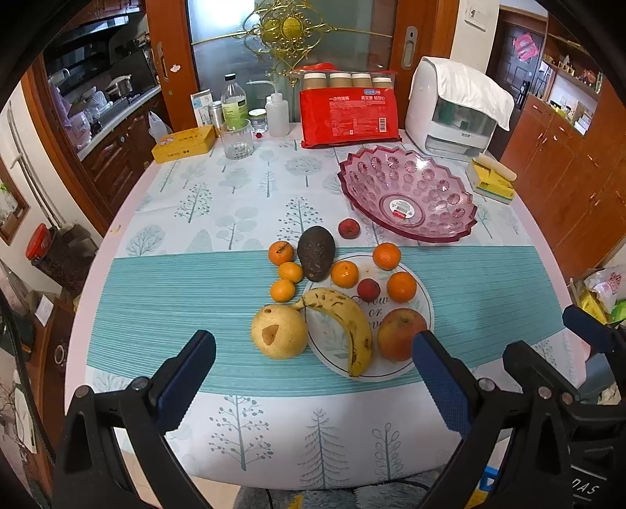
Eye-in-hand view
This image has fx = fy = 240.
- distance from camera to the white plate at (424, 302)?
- ~14 inches.
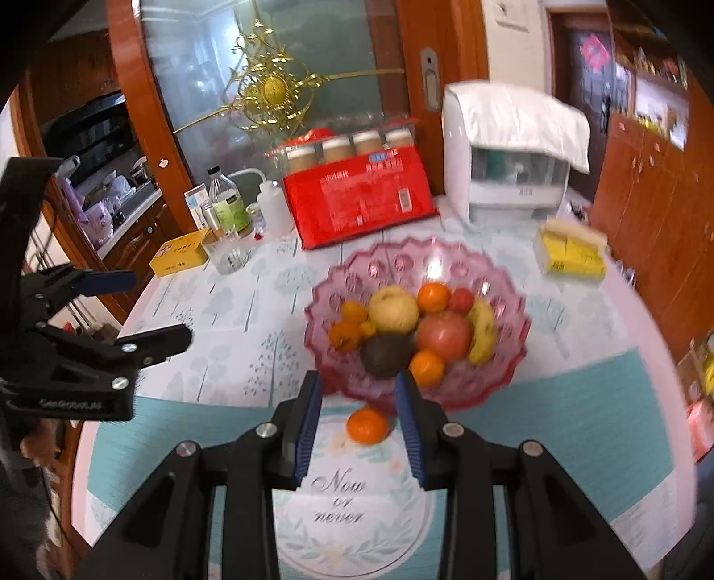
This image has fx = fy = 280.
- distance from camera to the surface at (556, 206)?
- ~17 inches.
